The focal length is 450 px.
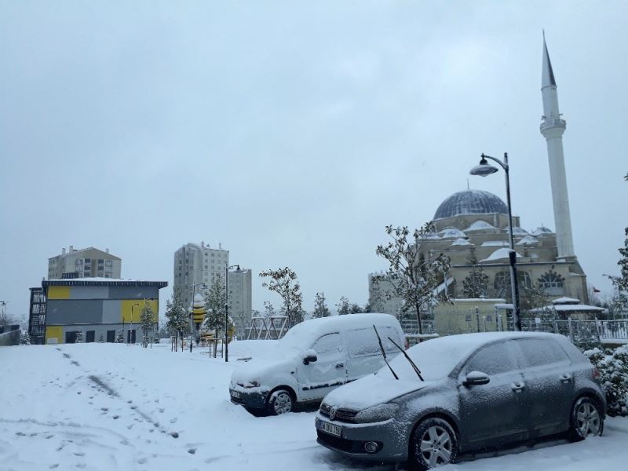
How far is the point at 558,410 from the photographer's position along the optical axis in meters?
6.01

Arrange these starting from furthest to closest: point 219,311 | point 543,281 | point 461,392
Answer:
point 543,281
point 219,311
point 461,392

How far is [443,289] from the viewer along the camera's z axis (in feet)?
200

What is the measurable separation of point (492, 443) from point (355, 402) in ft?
5.81

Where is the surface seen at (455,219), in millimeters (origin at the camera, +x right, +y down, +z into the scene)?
(24231, -2752, 77438)

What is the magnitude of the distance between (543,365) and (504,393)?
936mm

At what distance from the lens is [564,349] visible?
259 inches

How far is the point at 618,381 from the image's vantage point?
7.01m

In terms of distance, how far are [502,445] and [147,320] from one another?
1940 inches

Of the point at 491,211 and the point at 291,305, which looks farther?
the point at 491,211

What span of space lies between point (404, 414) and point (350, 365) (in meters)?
4.41

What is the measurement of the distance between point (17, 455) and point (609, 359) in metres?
8.90

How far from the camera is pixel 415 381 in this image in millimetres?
5789

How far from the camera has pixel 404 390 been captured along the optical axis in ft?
18.1

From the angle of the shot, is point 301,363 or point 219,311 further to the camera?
point 219,311

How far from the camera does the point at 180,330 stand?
40.9m

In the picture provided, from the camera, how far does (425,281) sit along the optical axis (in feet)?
68.5

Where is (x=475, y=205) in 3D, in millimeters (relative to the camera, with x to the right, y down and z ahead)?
(27988, -5243, 78562)

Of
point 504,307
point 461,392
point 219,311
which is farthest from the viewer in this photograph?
point 219,311

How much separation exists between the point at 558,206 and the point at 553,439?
61.7 metres

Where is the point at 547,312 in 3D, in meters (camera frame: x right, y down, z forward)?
(16.49, 5.46, 31.97)

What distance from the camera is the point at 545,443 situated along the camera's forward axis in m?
6.08
